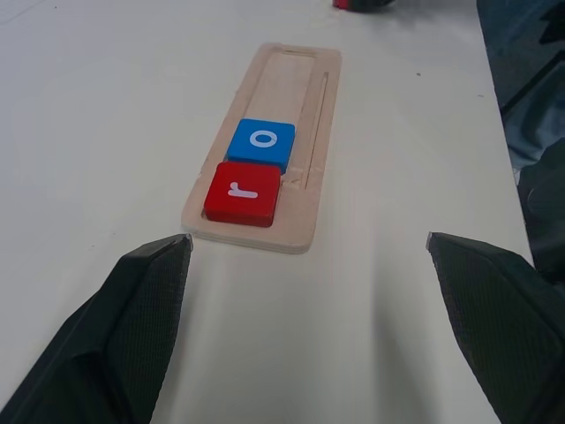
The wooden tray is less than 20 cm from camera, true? Yes.
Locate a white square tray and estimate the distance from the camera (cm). I don't see the white square tray anywhere in the frame.
